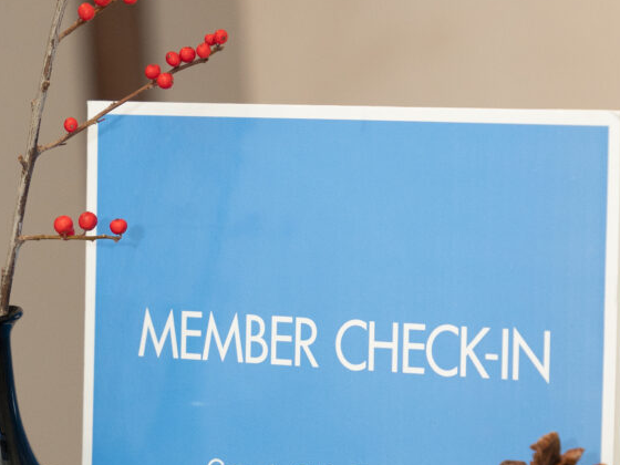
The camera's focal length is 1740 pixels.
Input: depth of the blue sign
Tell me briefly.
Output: It's roughly 0.809m from the lens.
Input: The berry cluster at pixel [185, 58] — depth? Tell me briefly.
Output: Estimated at 0.806m.
